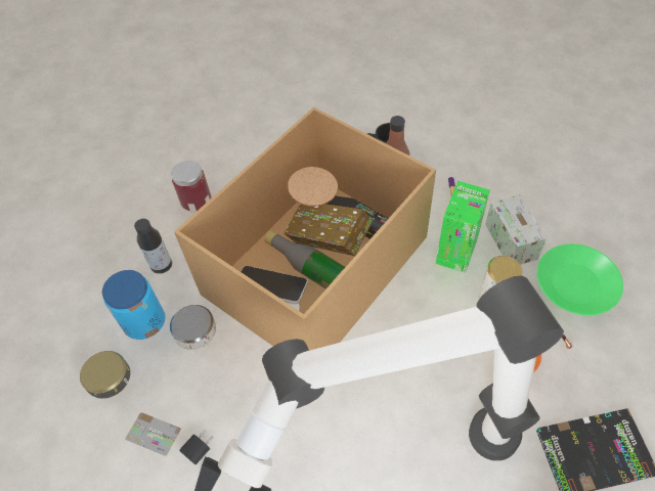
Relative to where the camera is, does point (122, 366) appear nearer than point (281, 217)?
Yes

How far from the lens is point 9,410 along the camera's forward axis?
3.856 feet

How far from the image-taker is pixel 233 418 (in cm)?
114.3

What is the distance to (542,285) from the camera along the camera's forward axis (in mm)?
1247

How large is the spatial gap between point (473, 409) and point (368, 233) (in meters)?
0.419

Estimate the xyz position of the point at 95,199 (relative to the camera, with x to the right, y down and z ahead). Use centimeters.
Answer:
(-53.6, -10.6, 146.3)

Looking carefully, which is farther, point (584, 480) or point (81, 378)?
point (81, 378)

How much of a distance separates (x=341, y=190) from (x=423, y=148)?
24.1 cm

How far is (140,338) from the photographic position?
123.5 cm

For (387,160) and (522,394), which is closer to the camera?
(522,394)

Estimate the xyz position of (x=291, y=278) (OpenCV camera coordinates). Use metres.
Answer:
(-0.074, 0.068, 1.273)

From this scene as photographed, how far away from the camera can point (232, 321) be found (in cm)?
126.0

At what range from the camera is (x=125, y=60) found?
175.4cm

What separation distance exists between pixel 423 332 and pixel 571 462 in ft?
1.693

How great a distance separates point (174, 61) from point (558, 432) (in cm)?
135.5

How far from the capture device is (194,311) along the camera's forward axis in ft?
4.060

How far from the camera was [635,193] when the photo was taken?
4.595ft
